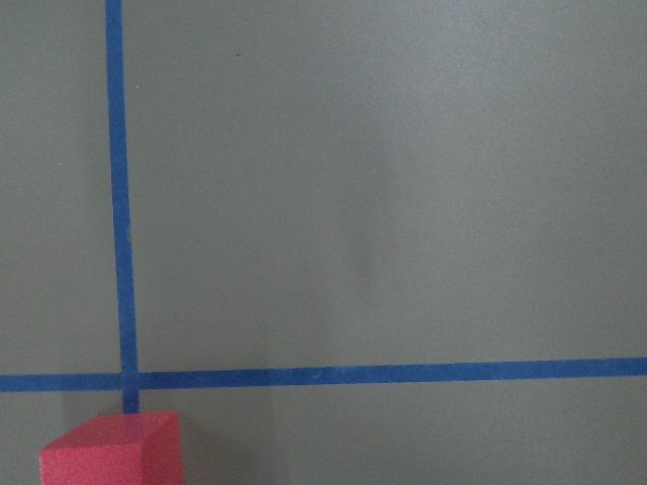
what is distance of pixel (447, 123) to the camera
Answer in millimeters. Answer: Somewhere near 263 mm.
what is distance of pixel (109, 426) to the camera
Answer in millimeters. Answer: Somewhere near 251 mm.
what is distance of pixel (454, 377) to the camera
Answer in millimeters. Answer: Somewhere near 260 mm.
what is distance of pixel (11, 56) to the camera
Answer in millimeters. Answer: Somewhere near 280 mm.
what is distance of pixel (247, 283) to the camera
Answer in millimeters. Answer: Somewhere near 269 mm.
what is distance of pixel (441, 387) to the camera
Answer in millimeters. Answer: Somewhere near 261 mm.
